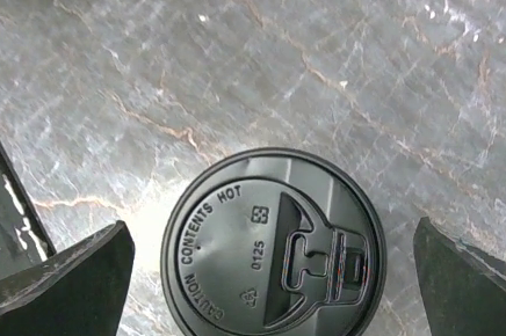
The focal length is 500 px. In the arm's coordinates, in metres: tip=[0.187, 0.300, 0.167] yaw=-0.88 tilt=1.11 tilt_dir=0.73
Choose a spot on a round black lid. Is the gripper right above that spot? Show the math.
Round black lid: pixel (274, 239)
Going straight down, the gripper lands at: (280, 245)
Gap right in the picture ≈ -0.002 m
Gap up in the picture ≈ 0.002 m
Picture right, in the arm's axes = (cos(yaw), sin(yaw)) = (cos(-0.88), sin(-0.88)) = (0.637, -0.771)
Picture up, in the arm's axes = (-sin(yaw), cos(yaw)) = (0.771, 0.637)
Move = gap right × picture right + gap up × picture up = -0.002 × (0.637, -0.771) + 0.002 × (0.771, 0.637) = (0.000, 0.003) m
Goal = tip + move = (0.187, 0.300) + (0.000, 0.003) = (0.187, 0.303) m
Distance to move = √(0.000² + 0.003²) = 0.003 m
Lined up (within 0.02 m)? 0.003 < 0.02, so yes
